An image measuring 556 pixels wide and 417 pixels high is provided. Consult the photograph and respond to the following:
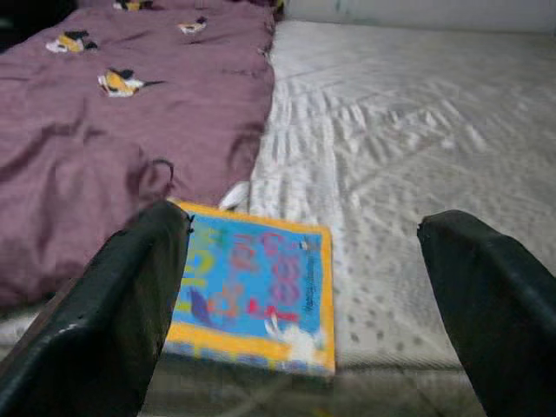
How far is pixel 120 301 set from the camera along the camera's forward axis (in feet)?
0.196

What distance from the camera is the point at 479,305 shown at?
75 millimetres

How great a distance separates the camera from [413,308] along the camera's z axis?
0.331 m

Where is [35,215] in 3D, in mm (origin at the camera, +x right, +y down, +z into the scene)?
(-212, 9, 311)

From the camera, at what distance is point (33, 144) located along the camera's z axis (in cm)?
37.7

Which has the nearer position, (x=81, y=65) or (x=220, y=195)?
(x=220, y=195)

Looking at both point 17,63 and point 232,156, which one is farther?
point 17,63

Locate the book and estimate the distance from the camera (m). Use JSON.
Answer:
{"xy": [252, 287], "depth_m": 0.325}

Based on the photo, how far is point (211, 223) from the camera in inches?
15.22

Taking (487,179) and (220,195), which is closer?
(220,195)

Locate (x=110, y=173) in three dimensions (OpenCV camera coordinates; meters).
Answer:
(-0.172, -0.034, 0.367)

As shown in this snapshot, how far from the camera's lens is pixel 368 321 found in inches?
12.54

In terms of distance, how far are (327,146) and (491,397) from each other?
521 millimetres

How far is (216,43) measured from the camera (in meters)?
0.925

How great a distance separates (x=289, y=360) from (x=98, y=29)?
1049mm

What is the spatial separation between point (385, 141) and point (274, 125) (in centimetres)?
19.1

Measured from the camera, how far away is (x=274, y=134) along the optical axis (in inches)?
23.60

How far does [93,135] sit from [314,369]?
37.5 centimetres
